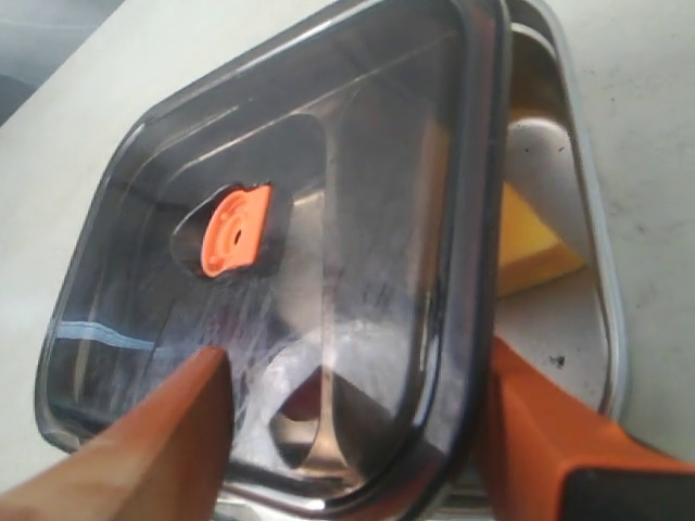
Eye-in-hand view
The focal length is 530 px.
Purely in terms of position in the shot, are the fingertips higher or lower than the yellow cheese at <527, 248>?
lower
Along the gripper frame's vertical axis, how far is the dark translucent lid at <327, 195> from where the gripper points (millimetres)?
up: 31 mm
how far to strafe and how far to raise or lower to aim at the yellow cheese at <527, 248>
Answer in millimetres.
right: 56 mm, then up: 12 mm
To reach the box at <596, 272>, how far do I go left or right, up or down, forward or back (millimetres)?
right: 80 mm, then up: 2 mm, then forward: 58 mm
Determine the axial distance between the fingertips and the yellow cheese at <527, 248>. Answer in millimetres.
55 mm
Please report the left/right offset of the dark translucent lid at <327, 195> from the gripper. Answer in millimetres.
left: 6 mm
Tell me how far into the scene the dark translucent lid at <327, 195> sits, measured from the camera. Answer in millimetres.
153 mm
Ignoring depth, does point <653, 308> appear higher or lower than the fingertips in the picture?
higher
